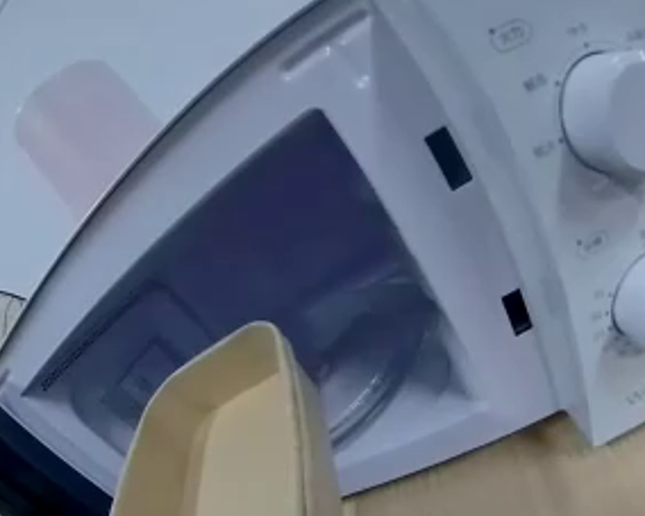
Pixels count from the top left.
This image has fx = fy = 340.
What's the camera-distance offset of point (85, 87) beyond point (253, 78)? 2.0 inches.
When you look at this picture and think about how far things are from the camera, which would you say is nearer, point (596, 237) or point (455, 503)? Point (596, 237).
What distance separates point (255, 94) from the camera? 5.4 inches.
